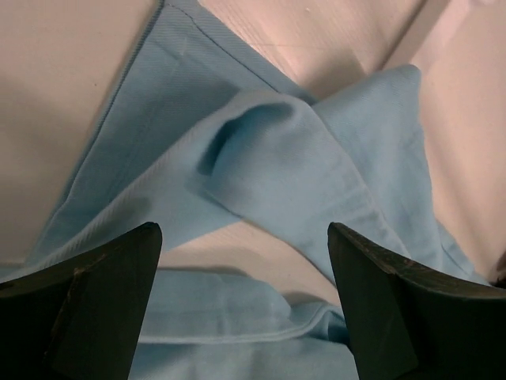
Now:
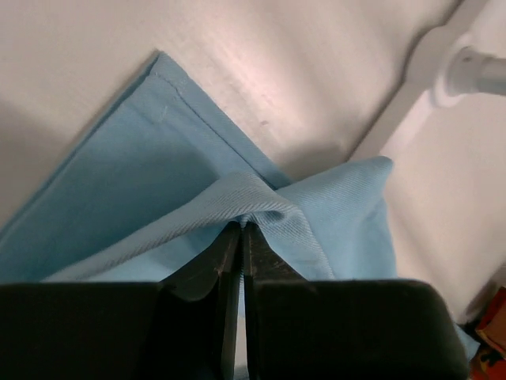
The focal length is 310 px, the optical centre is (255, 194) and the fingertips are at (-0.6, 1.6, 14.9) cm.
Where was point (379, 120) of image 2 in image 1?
[414, 23]
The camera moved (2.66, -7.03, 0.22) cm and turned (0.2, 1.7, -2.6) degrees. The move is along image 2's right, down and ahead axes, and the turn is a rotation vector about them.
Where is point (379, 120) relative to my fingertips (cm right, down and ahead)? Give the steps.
Match in image 1: (414, 23)
Lens distortion: small
Corrected for the turn = (414, 23) rotated by (-0.2, -1.7, 2.6) degrees = (410, 34)
Shift in y = 34 - 120 = -86 px
Pixels from centre = 34 - 194 = -160 px
Depth = (focal length * move down - pixels from centre * move ahead) / shift = (310 * (-7.03) - (-160) * 0.22) / (-86) = (-2179.3 - (-35.2)) / (-86) = -2144.1 / (-86) = 24.9 cm
Right of the camera = (x - centre x) * depth / focal length = (379 - 255) * 24.9 / 310 = 10.0 cm
Down from the camera = (y - centre y) * depth / focal length = (120 - 194) * 24.9 / 310 = -5.9 cm
Offset = (right, down, depth) - fingertips = (10.0, -5.9, 24.9) - (-0.6, 1.6, 14.9) = (10.6, -7.5, 10.0) cm
Between the fingers? no
